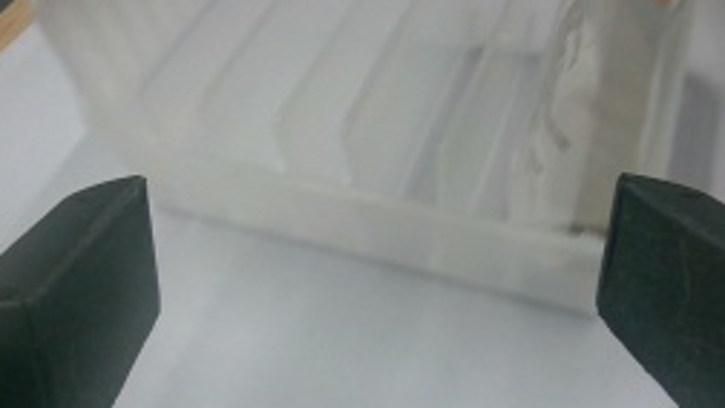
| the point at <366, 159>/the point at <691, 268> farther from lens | point at <366, 159> |
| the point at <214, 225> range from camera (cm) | 24.5 |
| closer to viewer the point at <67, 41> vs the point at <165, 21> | point at <67, 41> |
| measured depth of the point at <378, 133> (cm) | 21.0 |
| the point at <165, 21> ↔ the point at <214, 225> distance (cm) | 8.5 |
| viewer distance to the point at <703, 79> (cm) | 27.5 |
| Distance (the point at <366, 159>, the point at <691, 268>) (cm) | 12.7 |
